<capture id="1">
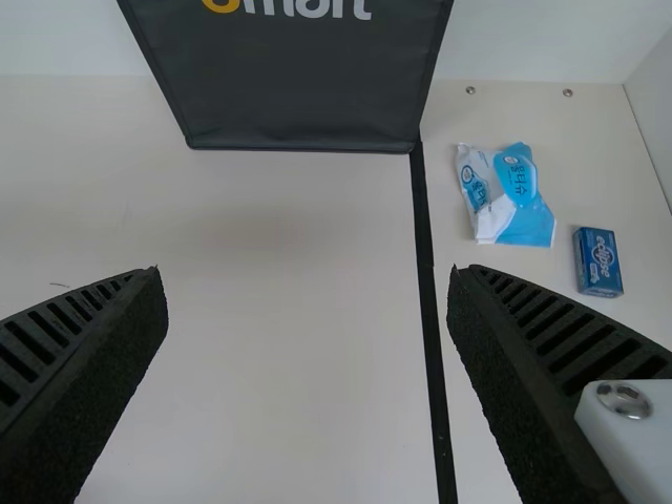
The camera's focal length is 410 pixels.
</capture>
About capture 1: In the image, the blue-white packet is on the right.
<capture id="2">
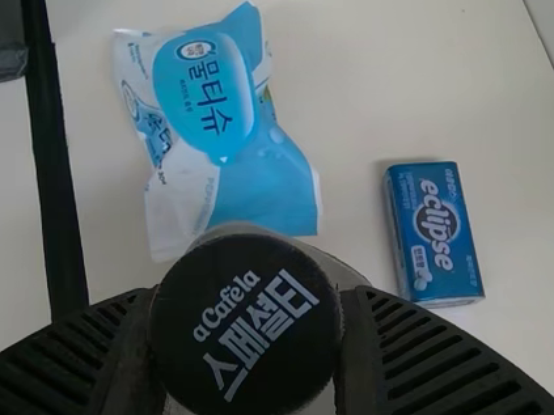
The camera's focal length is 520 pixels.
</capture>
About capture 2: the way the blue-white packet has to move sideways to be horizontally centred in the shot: right.
